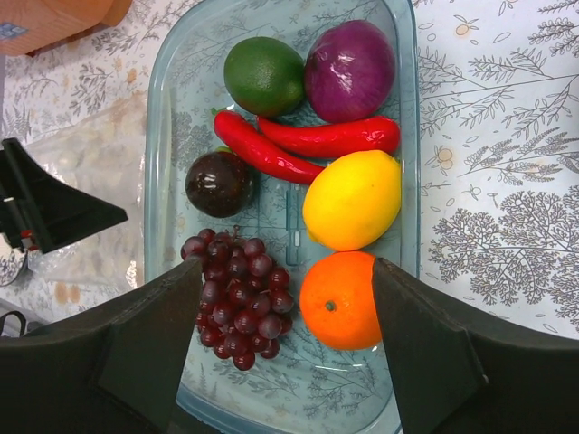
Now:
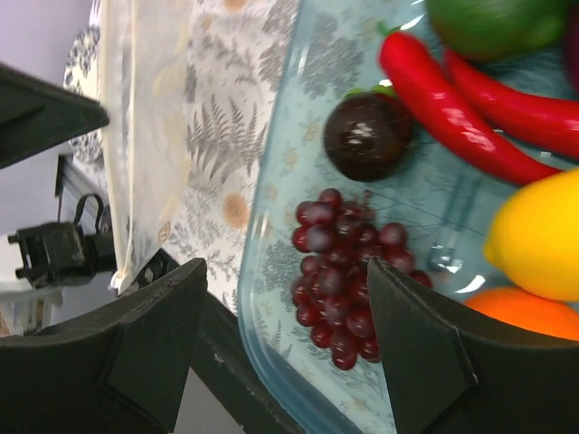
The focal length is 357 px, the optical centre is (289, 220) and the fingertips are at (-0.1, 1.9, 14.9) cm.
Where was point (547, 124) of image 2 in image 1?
[314, 142]
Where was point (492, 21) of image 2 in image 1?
[261, 90]
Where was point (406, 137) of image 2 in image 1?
[240, 174]
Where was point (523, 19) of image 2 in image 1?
[277, 86]
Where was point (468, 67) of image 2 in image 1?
[266, 121]
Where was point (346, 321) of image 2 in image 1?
[233, 323]
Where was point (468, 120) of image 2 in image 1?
[276, 153]
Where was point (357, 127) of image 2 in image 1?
[206, 175]
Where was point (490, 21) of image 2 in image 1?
[260, 91]
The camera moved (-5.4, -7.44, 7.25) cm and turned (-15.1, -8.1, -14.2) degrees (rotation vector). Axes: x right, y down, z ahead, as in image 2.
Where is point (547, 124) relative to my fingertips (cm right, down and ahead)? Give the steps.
Same point in image 1: (314, 142)
Lens distortion: small
Without the rotation = (314, 142) rotated by (15.1, 8.1, 14.2) degrees = (404, 49)
Disparity in x = 404 − 547 = -143 px
Pixels from centre = 404 − 289 = 115 px
Depth = (focal length × move right − pixels from centre × move ahead) ÷ disparity = (357 × (-5.4) − 115 × 7.25) ÷ (-143) = (-1927.8 − 833.75) ÷ (-143) = -2761.55 ÷ (-143) = 19.3 cm
Right of the camera ≈ 14.2 cm
Down from the camera ≈ -5.3 cm
From the fingertips = (right, down, depth) − fingertips = (14.2, -5.3, 19.3) − (-0.1, 1.9, 14.9) = (14.3, -7.2, 4.4) cm
Between the fingers? no
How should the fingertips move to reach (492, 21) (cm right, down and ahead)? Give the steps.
Same point in image 1: (261, 90)
Lens distortion: small
Without the rotation = (261, 90) rotated by (15.1, 8.1, 14.2) degrees = (362, -28)
Disparity in x = 362 − 492 = -130 px
Pixels from centre = 362 − 289 = 73 px
Depth = (focal length × move right − pixels from centre × move ahead) ÷ disparity = (357 × (-5.4) − 73 × 7.25) ÷ (-130) = (-1927.8 − 529.25) ÷ (-130) = -2457.05 ÷ (-130) = 18.9 cm
Right of the camera ≈ 10.9 cm
Down from the camera ≈ -10.8 cm
From the fingertips = (right, down, depth) − fingertips = (10.9, -10.8, 18.9) − (-0.1, 1.9, 14.9) = (11.0, -12.7, 4.0) cm
Between the fingers? no
